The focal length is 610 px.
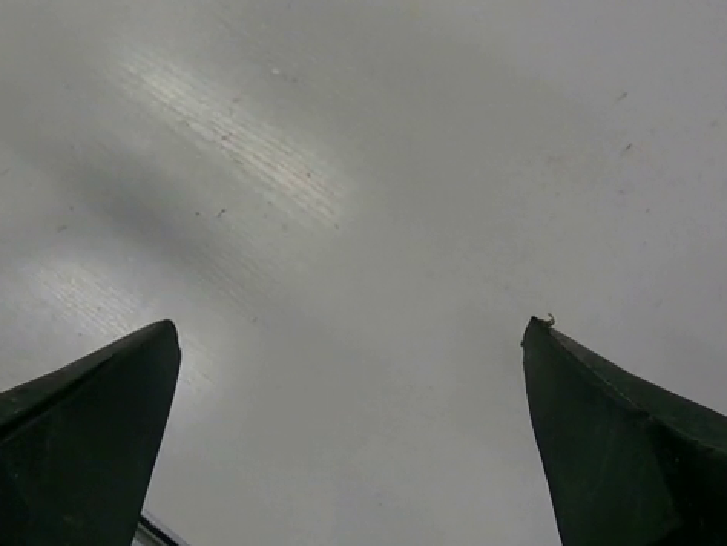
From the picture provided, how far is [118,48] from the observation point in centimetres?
41.7

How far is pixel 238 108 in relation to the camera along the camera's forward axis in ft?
1.340

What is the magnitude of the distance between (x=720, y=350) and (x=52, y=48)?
0.491 m

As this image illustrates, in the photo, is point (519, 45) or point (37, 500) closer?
point (37, 500)

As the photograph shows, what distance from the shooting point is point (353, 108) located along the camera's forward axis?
0.404 meters

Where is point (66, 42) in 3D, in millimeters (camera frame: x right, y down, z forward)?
(-209, -162, 419)

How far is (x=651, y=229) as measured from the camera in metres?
0.385

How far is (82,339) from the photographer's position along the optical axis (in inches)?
15.56

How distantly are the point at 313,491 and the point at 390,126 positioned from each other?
240 mm

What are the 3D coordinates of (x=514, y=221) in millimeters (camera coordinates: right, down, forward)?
(98, -33, 390)

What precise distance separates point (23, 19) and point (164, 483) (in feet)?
1.104

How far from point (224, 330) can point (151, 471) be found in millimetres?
261

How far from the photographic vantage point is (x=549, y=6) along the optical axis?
0.406 metres

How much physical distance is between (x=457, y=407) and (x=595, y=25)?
27.3 centimetres

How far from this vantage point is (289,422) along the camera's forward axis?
0.383 m

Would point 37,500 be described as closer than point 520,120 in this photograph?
Yes

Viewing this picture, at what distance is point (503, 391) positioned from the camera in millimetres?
379

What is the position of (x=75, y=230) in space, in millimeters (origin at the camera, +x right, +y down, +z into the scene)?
(-193, -28, 404)

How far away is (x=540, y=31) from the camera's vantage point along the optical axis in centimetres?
40.4

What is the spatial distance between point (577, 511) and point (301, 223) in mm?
307
